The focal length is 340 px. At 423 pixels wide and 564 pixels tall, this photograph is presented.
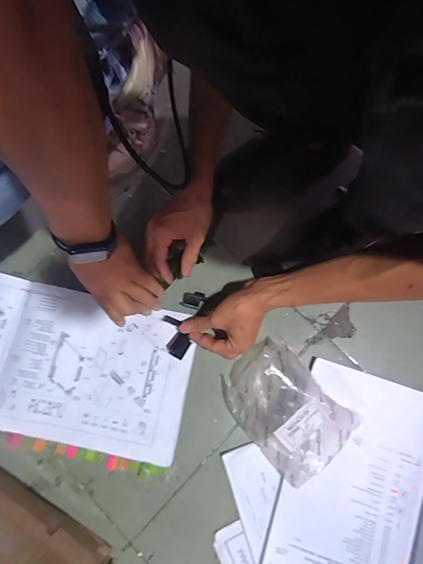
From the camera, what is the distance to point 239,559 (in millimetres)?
448

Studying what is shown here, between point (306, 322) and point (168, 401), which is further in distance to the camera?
point (306, 322)

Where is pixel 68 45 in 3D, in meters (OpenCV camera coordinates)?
(-0.085, -0.141, 0.202)

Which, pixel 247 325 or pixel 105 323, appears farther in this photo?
pixel 105 323

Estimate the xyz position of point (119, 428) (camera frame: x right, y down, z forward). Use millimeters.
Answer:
(-129, 206, 482)

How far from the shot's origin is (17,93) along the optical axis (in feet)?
0.612

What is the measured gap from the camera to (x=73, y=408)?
48.6cm

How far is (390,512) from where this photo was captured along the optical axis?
0.452 meters

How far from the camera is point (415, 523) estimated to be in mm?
441

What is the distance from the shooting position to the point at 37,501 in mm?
452

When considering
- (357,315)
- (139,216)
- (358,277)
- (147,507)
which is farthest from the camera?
(139,216)

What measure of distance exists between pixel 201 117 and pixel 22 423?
18.63 inches

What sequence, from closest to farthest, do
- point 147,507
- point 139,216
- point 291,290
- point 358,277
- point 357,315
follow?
point 358,277, point 291,290, point 147,507, point 357,315, point 139,216

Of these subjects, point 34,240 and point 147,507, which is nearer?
point 147,507

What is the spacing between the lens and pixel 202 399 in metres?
0.508

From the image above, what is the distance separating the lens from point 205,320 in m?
0.465

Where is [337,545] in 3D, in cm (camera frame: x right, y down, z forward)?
(16.3, 34.1, 44.3)

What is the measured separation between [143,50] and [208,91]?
142 mm

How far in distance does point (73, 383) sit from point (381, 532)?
46.1 cm

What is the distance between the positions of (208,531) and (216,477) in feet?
0.216

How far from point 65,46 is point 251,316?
33.1 cm

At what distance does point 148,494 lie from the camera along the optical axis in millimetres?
474

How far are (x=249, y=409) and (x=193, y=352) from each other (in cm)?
11.3
